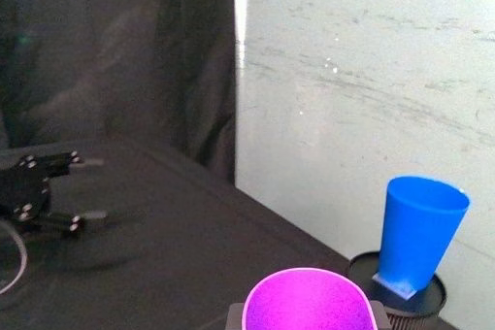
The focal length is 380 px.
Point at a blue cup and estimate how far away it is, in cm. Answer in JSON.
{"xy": [426, 209], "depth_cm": 27.5}
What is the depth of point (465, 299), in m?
0.68
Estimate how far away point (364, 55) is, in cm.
72.3
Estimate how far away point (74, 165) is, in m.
0.41
